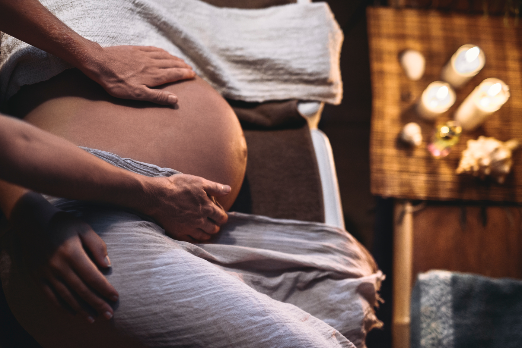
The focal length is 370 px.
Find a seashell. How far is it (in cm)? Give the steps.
Position in the image: (487, 158)
Edges: (459, 163), (518, 146)
Size in the image = √((518 − 459)² + (163 − 146)²) = 61 px
Physical size ≈ 11.9 cm
Distance from the camera = focal length × physical size / size in the image = 370 × 11.9 / 61 = 72.2 cm
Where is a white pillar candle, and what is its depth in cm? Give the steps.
Position in the image: (482, 103)
Edges: (459, 124), (504, 83)
Size in the image = √((504 − 459)² + (124 − 83)²) = 61 px
Physical size ≈ 11.9 cm
Distance from the camera = focal length × physical size / size in the image = 370 × 11.9 / 61 = 72.2 cm
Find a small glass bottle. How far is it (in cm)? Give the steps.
Position in the image: (444, 138)
Edges: (433, 155), (456, 122)
Size in the image = √((456 − 433)² + (155 − 122)²) = 40 px
Physical size ≈ 7.9 cm
Distance from the camera = focal length × physical size / size in the image = 370 × 7.9 / 40 = 73.1 cm
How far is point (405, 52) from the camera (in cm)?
79.9
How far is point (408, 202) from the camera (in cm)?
74.4
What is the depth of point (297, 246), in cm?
59.5
